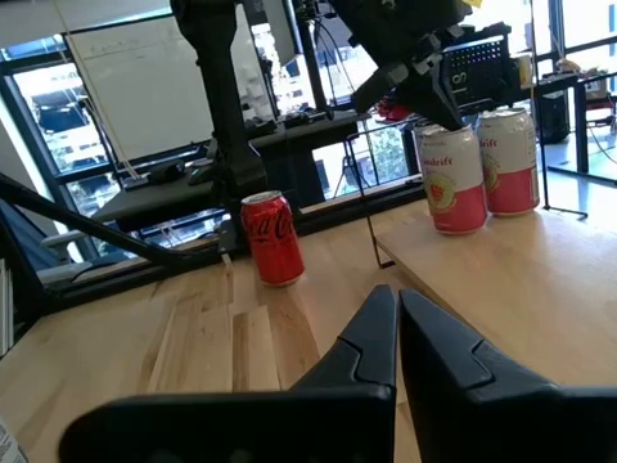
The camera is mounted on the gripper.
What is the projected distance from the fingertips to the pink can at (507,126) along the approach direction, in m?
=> 0.39m
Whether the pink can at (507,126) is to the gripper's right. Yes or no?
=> yes
